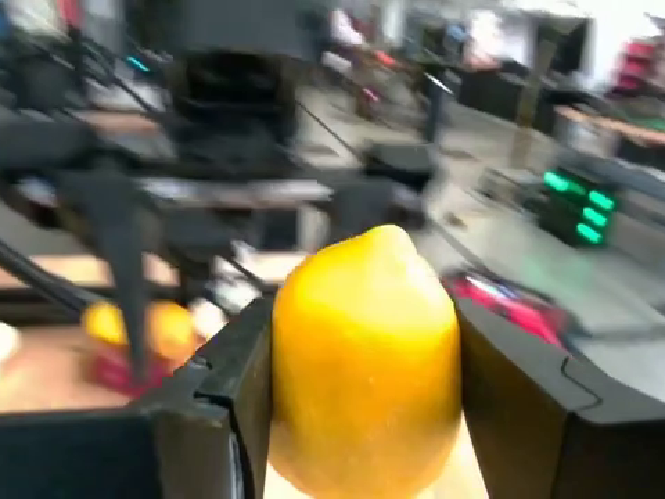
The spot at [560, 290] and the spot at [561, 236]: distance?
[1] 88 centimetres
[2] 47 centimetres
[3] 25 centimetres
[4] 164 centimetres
1
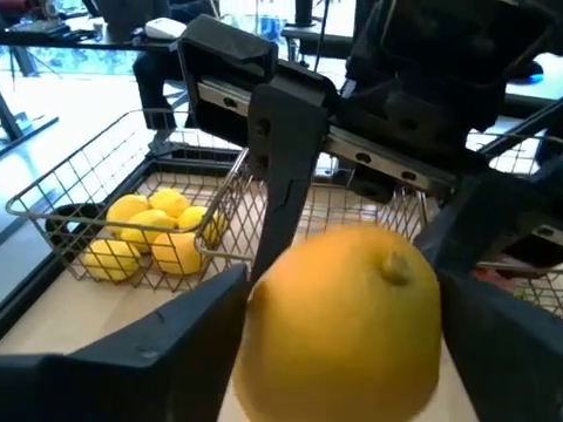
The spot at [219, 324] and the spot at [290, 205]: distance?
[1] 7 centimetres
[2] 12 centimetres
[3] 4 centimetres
1
